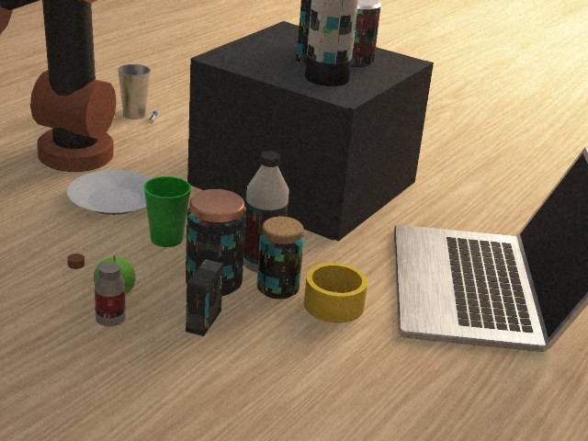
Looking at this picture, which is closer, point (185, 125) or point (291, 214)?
point (291, 214)

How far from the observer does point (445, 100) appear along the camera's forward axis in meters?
2.249

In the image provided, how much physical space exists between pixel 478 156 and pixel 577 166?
0.417 metres

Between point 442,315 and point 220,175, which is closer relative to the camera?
point 442,315

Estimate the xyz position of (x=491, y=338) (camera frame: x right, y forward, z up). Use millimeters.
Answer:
(289, 1407, -173)

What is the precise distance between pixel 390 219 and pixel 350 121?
259 mm

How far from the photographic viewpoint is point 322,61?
1.583 metres

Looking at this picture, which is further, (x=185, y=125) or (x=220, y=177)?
(x=185, y=125)

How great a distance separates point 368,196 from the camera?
5.546 ft

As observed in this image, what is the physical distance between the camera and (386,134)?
1.667 meters

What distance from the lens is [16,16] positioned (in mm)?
2535

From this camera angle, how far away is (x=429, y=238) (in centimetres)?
165.1

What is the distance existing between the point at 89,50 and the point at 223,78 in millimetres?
268

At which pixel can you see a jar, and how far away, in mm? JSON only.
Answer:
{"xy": [217, 234], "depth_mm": 1406}

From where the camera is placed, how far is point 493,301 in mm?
1491

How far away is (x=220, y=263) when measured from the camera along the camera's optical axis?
139.3 cm

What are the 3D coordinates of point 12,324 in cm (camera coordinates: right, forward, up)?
(-40.1, 136.7, -14.8)

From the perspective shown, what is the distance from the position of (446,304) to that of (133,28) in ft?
4.556
